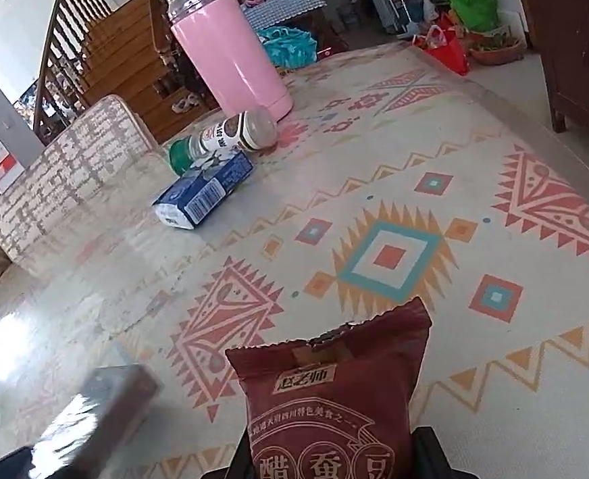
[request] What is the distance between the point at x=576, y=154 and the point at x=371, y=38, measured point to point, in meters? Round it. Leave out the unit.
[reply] 2.74
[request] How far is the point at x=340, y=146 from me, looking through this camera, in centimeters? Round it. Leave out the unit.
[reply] 31
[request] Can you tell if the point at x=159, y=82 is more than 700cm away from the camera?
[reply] No
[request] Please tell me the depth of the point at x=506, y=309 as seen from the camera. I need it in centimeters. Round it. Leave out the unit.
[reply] 14
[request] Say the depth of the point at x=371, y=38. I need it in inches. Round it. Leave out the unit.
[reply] 139
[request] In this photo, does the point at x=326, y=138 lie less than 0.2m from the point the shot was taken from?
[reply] No
